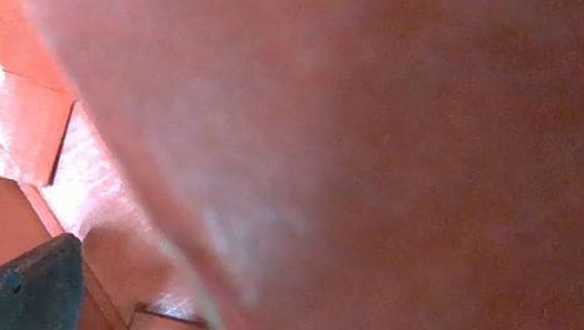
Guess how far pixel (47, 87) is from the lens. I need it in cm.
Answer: 14.0cm or so.
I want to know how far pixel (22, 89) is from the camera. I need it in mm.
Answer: Pixel (22, 89) sits about 144mm away.
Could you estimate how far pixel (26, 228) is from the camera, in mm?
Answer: Approximately 147mm.
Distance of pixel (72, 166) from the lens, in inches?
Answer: Pixel (72, 166) sits about 5.5in away.
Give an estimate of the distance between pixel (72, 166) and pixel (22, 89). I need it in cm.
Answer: Approximately 2.7cm.
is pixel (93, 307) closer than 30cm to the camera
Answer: yes
